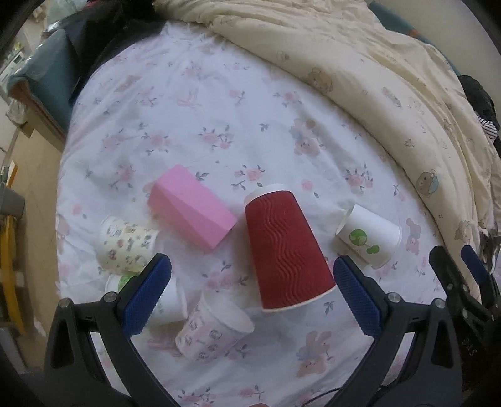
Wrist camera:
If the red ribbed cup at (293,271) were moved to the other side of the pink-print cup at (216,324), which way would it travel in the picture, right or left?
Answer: left
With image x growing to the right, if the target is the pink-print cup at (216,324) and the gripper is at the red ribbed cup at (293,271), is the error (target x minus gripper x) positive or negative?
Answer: negative
